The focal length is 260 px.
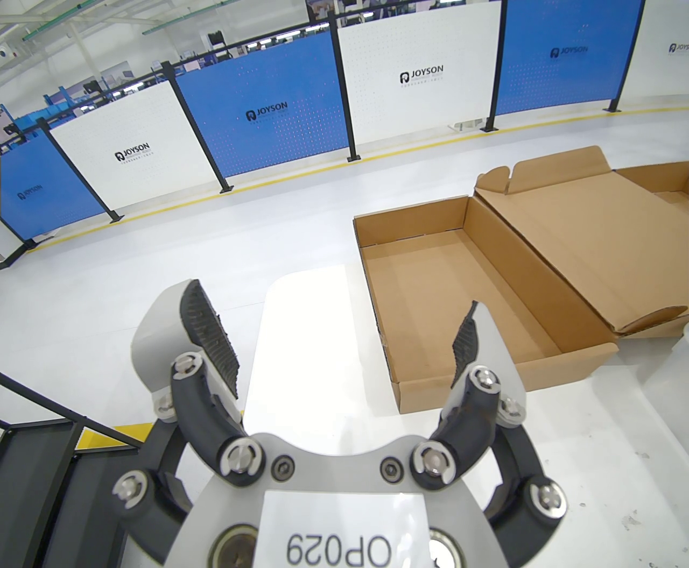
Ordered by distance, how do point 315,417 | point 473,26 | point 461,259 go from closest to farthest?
point 315,417, point 461,259, point 473,26

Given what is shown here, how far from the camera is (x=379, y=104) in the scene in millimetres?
2398

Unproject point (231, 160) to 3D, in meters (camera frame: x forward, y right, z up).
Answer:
(2.560, -1.039, 1.304)

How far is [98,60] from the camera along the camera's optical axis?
278.8 cm

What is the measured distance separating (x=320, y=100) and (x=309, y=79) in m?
0.190

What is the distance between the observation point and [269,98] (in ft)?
7.353

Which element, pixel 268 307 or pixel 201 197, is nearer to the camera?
pixel 268 307

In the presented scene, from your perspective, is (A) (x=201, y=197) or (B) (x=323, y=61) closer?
(B) (x=323, y=61)

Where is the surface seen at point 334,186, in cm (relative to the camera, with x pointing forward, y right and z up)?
(226.5, -0.1, 90.6)

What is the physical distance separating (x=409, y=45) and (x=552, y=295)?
109.77 inches

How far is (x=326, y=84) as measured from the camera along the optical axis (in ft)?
7.303

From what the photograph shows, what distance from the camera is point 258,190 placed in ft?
8.256

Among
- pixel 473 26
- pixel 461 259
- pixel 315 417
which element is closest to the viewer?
pixel 315 417

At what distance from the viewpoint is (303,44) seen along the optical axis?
202.3 centimetres

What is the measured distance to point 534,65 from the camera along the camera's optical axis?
85.79 inches

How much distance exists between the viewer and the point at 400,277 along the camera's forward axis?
0.424m

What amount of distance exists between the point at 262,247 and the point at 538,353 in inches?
68.84

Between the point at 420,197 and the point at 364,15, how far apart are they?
5.299ft

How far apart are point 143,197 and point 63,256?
0.977 m

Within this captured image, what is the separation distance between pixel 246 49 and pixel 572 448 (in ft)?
10.124

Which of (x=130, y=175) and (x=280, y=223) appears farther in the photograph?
(x=130, y=175)

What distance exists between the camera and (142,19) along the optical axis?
8.560 ft

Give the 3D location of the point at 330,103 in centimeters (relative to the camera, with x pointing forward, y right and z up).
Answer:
(232.8, -3.6, 172.0)
